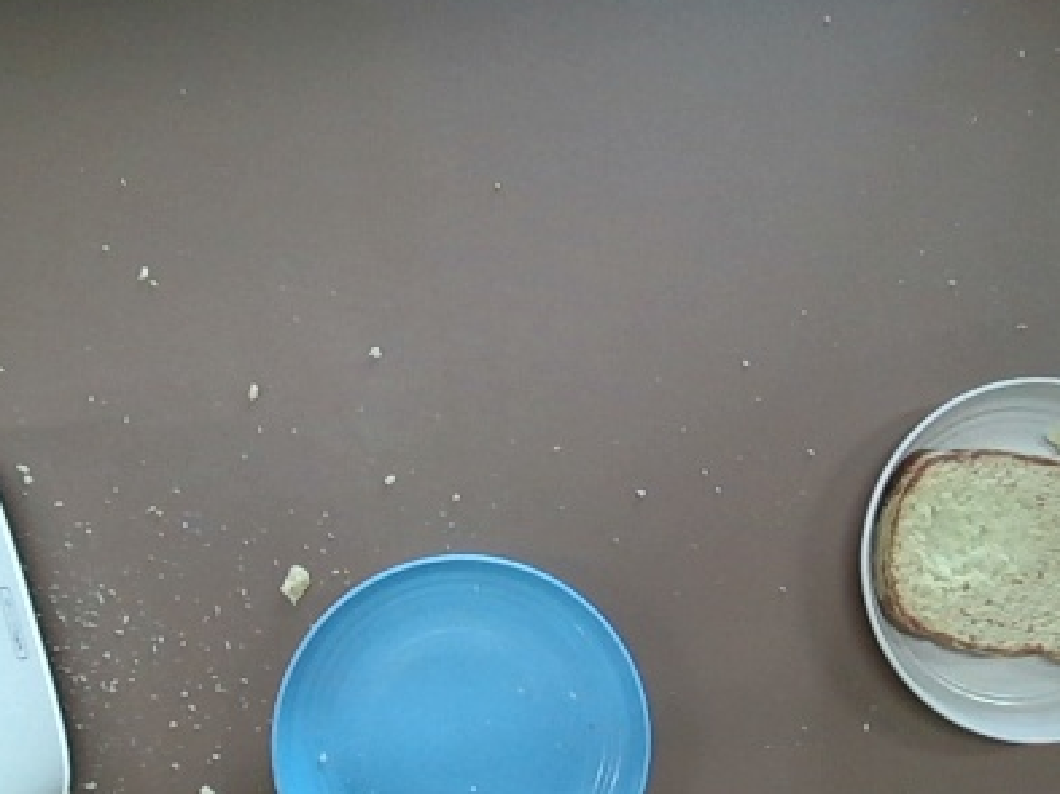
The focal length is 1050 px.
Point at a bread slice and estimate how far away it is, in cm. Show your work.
Pixel: (1004, 547)
Edges: (991, 652), (1016, 455)
Size in pixels = sqrt((1016 - 991)^2 + (652 - 455)^2) = 199 px
Actual size: about 10.7 cm
Distance from the camera = focal length * actual size / size in pixels = 1050 * 10.7 / 199 = 56.5 cm
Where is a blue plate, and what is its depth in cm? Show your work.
Pixel: (461, 719)
Edges: (273, 742), (649, 742)
Size in pixels = 649 - 273 = 376 px
Actual size: about 19.8 cm
Distance from the camera = focal length * actual size / size in pixels = 1050 * 19.8 / 376 = 55.3 cm
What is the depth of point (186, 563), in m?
0.56
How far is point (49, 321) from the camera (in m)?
0.56
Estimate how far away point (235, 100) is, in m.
0.56
